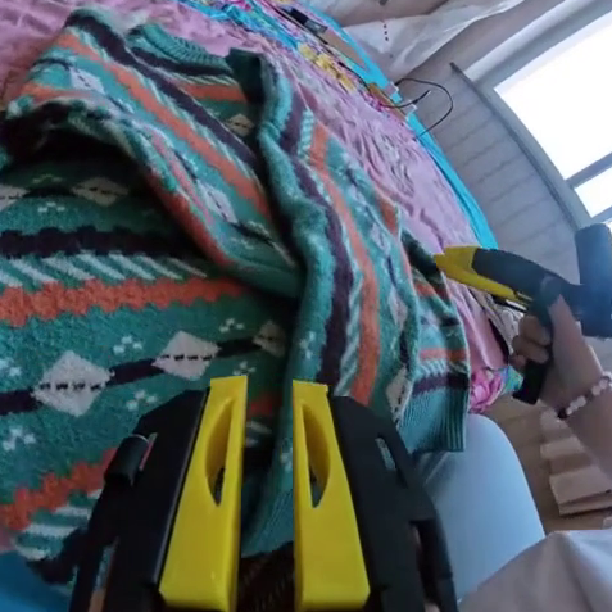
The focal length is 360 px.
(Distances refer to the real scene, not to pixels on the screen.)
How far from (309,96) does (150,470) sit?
733 mm

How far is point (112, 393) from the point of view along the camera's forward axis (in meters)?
0.179

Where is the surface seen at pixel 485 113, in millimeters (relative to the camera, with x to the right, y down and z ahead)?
(976, -1083, 1745)

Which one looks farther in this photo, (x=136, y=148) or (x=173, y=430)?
(x=136, y=148)

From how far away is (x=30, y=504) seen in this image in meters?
0.128

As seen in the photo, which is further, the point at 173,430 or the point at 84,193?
the point at 84,193

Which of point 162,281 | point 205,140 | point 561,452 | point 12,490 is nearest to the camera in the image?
point 12,490

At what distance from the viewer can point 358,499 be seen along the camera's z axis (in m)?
0.074

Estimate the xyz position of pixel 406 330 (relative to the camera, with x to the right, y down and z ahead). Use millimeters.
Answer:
(100, 22, 356)

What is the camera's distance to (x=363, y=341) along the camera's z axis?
0.294 m

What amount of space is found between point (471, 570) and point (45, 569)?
0.394 metres

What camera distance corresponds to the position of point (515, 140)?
1.658 m

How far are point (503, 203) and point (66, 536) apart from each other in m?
2.036

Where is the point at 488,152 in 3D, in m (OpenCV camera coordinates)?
(0.961, -0.846, 1.744)

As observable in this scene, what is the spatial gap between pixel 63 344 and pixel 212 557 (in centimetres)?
16.3

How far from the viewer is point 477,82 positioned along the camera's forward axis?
1872 mm

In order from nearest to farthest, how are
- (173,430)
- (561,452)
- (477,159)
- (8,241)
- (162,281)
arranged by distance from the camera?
(173,430) < (8,241) < (162,281) < (561,452) < (477,159)

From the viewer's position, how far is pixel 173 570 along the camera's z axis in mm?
54

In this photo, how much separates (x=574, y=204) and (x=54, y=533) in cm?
221.9

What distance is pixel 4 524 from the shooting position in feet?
0.382

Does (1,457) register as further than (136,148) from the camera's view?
No

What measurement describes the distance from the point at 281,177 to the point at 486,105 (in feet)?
6.541

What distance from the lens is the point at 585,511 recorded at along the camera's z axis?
3.766ft
